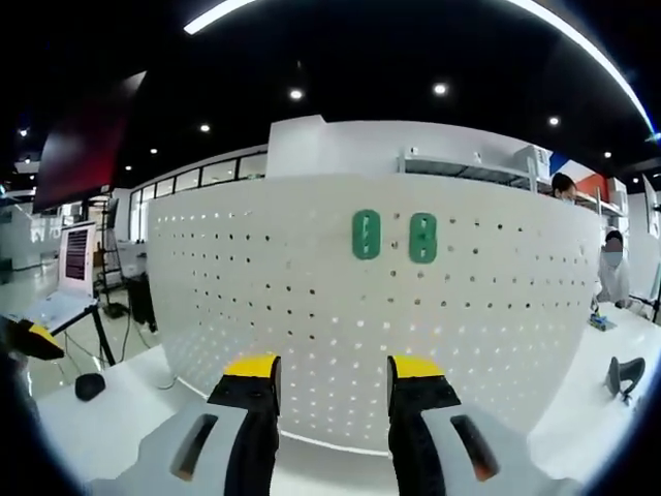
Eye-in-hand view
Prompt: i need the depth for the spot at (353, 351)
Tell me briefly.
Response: The spot at (353, 351) sits about 8.3 inches away.

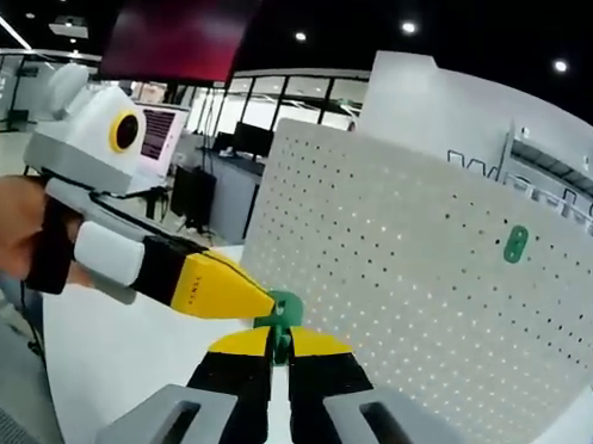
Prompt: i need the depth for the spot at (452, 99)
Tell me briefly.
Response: The spot at (452, 99) sits about 83.1 inches away.

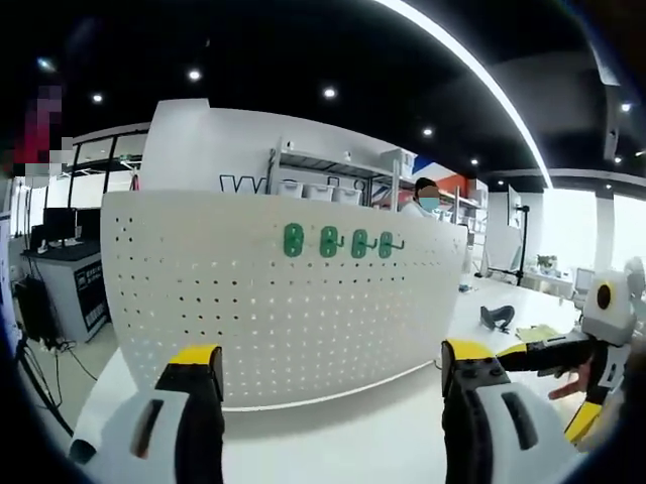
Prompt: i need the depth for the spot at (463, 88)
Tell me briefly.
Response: The spot at (463, 88) sits about 64.4 inches away.

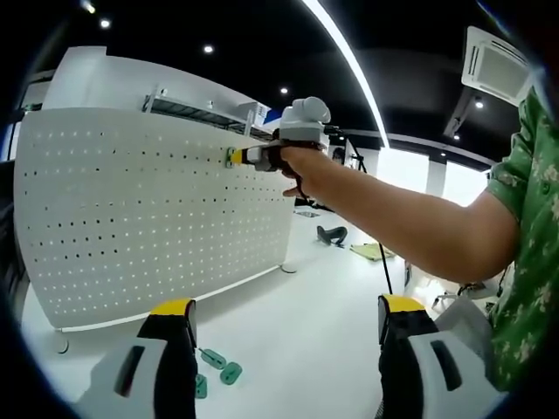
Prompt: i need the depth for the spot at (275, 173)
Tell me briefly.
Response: The spot at (275, 173) sits about 18.8 inches away.

